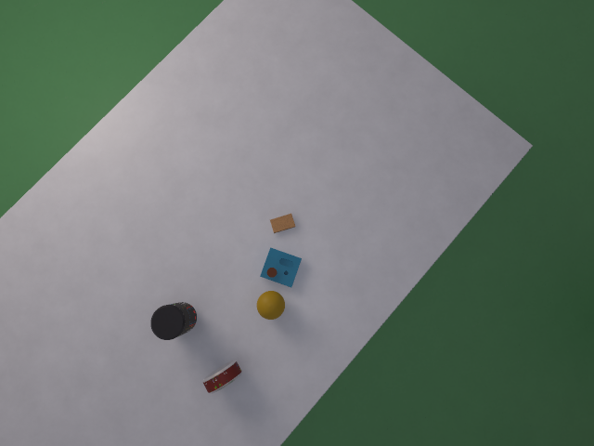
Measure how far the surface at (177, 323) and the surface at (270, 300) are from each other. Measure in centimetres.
20.6
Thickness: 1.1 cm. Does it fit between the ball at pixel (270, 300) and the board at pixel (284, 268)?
Yes.
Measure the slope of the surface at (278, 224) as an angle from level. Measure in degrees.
0
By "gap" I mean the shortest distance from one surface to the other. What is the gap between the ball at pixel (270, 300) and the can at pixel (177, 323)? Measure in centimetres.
14.9
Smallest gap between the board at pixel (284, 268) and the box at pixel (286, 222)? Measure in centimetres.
3.7
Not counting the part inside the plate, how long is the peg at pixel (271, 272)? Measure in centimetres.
0.9
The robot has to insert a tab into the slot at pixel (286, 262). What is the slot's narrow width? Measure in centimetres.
1.6
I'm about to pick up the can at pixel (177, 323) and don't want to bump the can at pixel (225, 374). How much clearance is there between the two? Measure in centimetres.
10.9
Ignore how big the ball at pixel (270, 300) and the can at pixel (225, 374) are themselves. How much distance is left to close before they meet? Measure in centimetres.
11.4
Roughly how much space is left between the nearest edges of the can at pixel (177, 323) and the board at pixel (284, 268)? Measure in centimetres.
17.6
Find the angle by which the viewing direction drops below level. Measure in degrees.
82
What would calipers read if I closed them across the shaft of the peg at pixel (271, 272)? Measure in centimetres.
2.4
